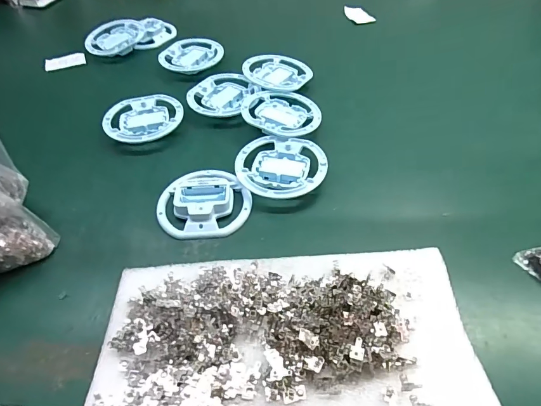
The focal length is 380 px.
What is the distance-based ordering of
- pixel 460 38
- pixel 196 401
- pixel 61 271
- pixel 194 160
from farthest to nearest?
pixel 460 38, pixel 194 160, pixel 61 271, pixel 196 401

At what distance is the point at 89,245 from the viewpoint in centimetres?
40.5

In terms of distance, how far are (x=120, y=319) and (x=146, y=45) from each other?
22.37 inches

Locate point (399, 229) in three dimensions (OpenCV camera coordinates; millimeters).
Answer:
(136, 28, 399)

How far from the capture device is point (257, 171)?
17.83 inches

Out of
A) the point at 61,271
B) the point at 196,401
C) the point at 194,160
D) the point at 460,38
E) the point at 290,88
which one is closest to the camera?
the point at 196,401

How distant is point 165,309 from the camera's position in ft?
1.058

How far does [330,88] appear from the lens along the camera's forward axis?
2.111ft

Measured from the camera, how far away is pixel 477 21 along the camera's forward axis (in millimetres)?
846

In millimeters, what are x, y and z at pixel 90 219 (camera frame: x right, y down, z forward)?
(-203, 18, 427)

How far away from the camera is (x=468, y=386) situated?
0.944ft

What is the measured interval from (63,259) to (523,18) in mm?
999

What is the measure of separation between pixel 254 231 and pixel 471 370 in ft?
0.751

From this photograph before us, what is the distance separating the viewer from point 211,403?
0.918 feet

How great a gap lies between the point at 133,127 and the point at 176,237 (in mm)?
209

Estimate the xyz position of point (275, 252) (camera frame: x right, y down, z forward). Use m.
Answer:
(0.005, 0.050, 0.385)

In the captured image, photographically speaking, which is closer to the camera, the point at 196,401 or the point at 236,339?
the point at 196,401

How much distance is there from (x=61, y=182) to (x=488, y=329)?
0.482 m

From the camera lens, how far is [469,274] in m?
0.361

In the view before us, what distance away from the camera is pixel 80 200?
1.461 ft

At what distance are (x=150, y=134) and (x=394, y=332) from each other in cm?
38.2

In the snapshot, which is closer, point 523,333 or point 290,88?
point 523,333

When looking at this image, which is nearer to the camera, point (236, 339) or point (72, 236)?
point (236, 339)
